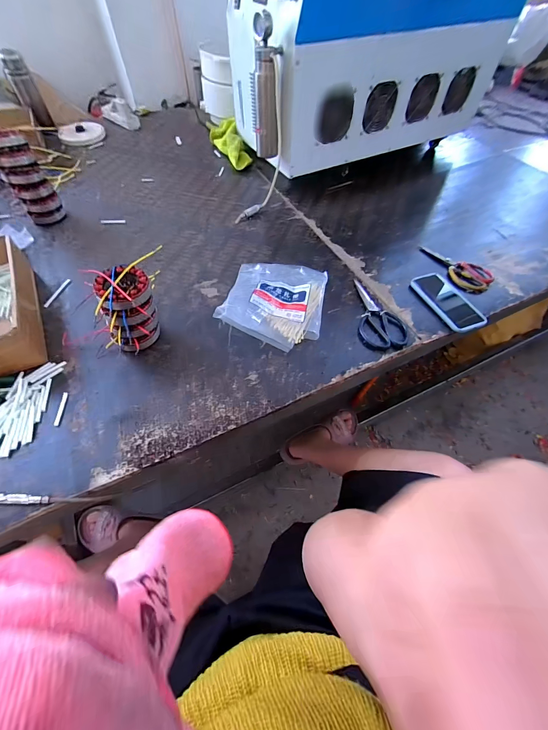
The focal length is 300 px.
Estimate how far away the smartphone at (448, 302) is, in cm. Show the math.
Edge pixels: (419, 277), (474, 329)
Physical span parallel to the image plane ≈ 17.1 cm
Span in the image = √((474 − 419)² + (329 − 277)²) = 76 px
Distance = focal length × physical span / span in the image = 300 × 17.1 / 76 = 67.5 cm
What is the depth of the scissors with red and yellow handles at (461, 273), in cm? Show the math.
Edge pixels: (421, 252), (493, 276)
Physical span parallel to the image plane ≈ 18.9 cm
Span in the image = √((493 − 421)² + (276 − 252)²) = 76 px
Distance = focal length × physical span / span in the image = 300 × 18.9 / 76 = 74.6 cm
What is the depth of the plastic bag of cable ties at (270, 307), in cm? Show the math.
Edge pixels: (214, 311), (322, 310)
Physical span parallel to the image plane ≈ 22.9 cm
Span in the image = √((322 − 214)² + (311 − 310)²) = 108 px
Distance = focal length × physical span / span in the image = 300 × 22.9 / 108 = 63.6 cm
